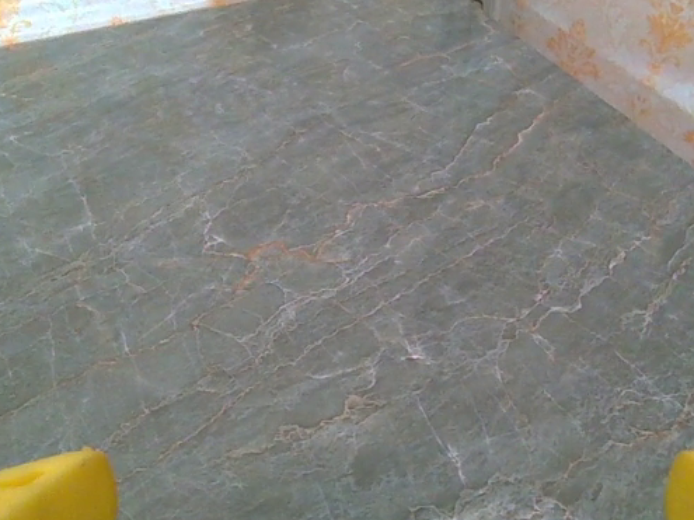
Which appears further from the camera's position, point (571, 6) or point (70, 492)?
point (571, 6)

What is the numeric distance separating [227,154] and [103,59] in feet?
0.486

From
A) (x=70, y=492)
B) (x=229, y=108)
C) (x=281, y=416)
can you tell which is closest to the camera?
(x=70, y=492)

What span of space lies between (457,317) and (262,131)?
0.511ft

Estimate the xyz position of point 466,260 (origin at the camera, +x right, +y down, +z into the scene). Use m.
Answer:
(0.049, 0.000, 0.221)

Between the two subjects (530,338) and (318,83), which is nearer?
(530,338)

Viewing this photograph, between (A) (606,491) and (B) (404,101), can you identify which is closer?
(A) (606,491)

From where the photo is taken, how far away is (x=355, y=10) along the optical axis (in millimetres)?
398

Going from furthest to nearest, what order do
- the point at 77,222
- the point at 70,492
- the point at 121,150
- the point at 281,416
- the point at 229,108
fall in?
the point at 229,108, the point at 121,150, the point at 77,222, the point at 281,416, the point at 70,492

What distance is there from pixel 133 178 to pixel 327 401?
6.28 inches

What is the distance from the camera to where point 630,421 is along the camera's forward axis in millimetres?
167

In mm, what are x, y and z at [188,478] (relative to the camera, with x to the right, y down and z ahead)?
(-48, 67, 168)

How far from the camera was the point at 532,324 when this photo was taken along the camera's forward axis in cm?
19.7

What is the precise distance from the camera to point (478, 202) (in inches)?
9.63

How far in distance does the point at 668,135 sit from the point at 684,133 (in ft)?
0.040

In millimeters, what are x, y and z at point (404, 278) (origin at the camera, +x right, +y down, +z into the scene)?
(23, 7, 217)

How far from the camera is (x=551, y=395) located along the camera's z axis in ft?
0.578

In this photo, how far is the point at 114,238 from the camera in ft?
0.806

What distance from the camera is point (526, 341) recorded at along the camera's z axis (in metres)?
0.192

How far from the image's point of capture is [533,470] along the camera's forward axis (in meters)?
0.160

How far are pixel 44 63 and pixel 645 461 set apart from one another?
1.314 ft

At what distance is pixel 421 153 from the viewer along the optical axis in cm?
27.3

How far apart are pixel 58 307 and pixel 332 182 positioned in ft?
0.414
